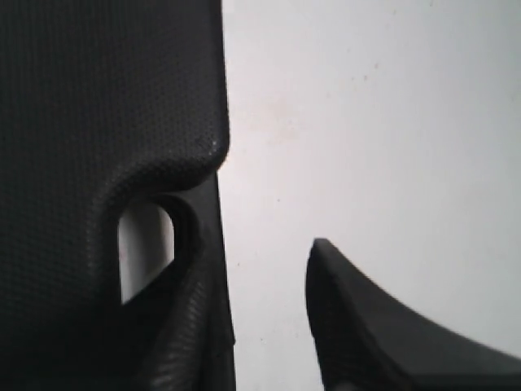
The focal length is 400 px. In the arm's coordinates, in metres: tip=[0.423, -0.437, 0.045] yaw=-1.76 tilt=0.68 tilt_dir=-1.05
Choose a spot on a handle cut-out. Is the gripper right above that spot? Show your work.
Handle cut-out: at (142, 248)
Where the gripper would land: (177, 255)
Gap right in the picture ~ -0.018 m
Gap up in the picture ~ 0.005 m
Picture right, in the arm's axes = (cos(yaw), sin(yaw)) = (cos(-1.76), sin(-1.76)) = (-0.188, -0.982)
Picture up, in the arm's axes = (-sin(yaw), cos(yaw)) = (0.982, -0.188)
Move = gap right * picture right + gap up * picture up = -0.018 * (-0.188, -0.982) + 0.005 * (0.982, -0.188) = (0.008, 0.017) m
Target = tip + move = (0.423, -0.437) + (0.008, 0.017) = (0.431, -0.420) m
Distance to move = sqrt(0.008**2 + 0.017**2) = 0.019 m
Lined up (within 0.02 m)? 0.019 < 0.02, so yes
